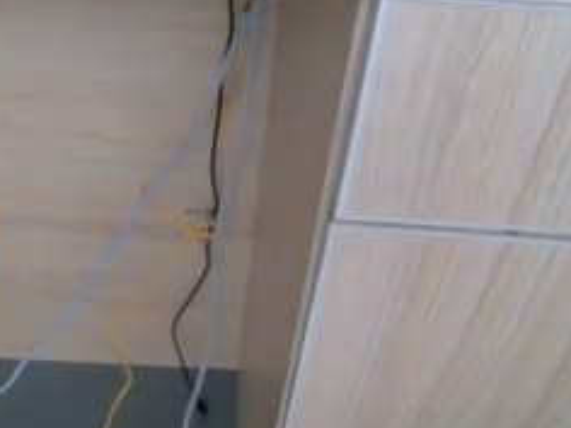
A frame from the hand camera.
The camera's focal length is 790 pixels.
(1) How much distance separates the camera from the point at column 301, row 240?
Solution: 53.1 centimetres
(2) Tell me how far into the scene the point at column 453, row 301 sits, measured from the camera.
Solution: 50.5 centimetres
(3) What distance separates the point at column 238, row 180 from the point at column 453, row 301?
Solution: 60.5 centimetres
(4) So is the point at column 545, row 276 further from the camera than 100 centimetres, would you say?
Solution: no
